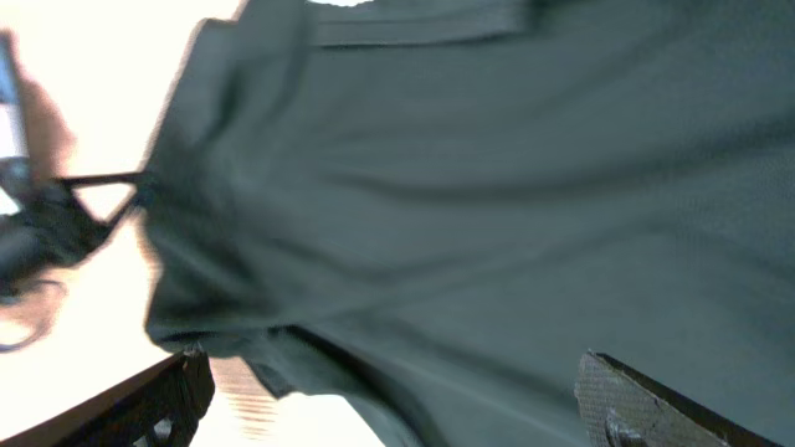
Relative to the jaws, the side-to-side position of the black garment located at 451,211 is 1.5 inches right.
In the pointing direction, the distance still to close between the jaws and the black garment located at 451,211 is 6.9 inches.
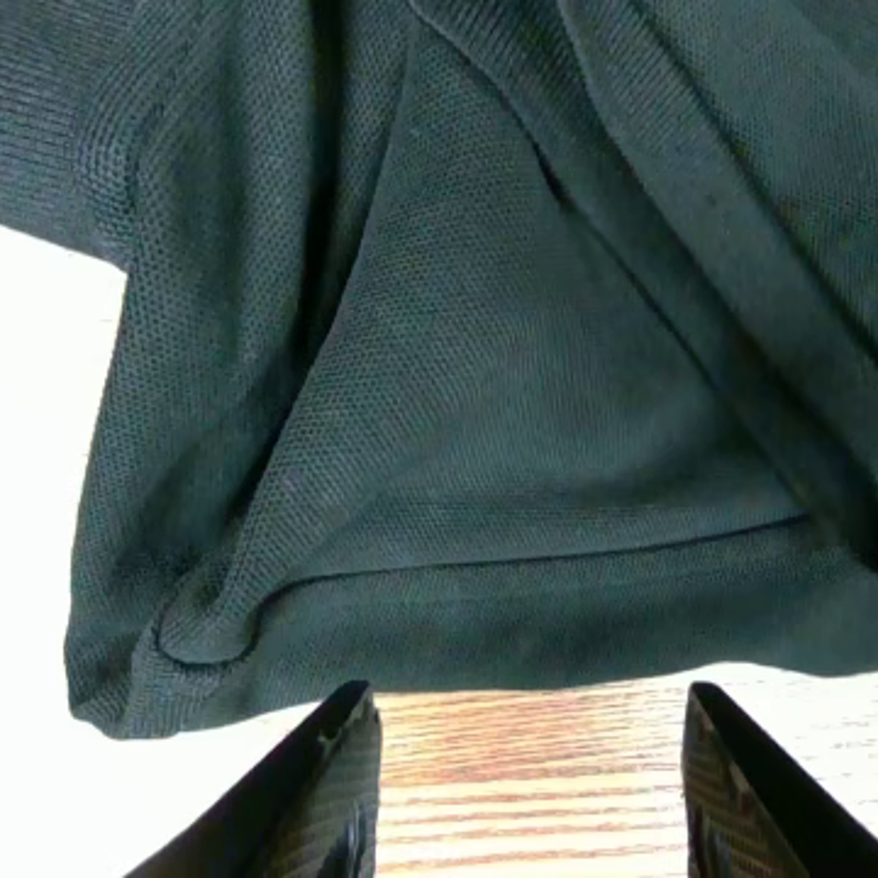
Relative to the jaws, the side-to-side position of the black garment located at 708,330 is 1.3 inches right.
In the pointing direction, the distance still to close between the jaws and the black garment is 2.8 inches.
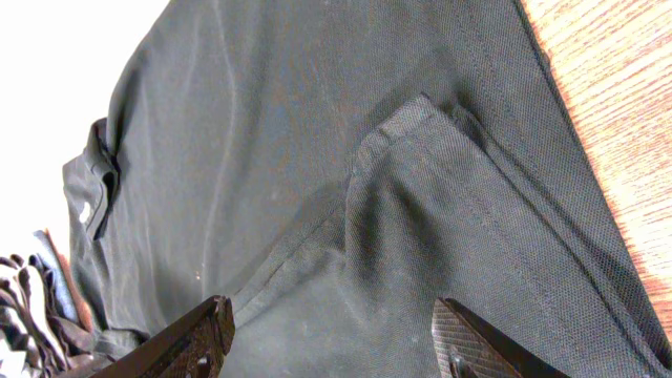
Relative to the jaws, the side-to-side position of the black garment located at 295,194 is 0.9 inches left.
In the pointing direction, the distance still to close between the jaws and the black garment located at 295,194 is 4.7 inches.
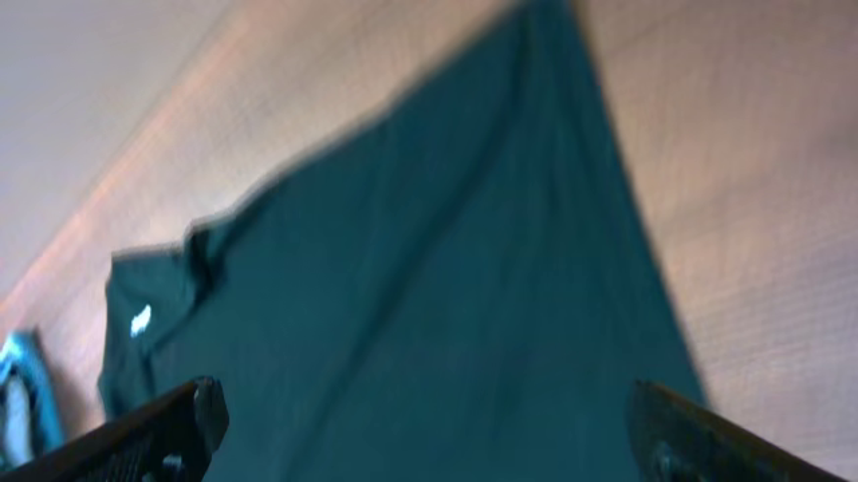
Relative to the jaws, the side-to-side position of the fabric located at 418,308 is 0.2 inches left.
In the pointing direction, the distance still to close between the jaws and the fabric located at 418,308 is 7.4 inches.
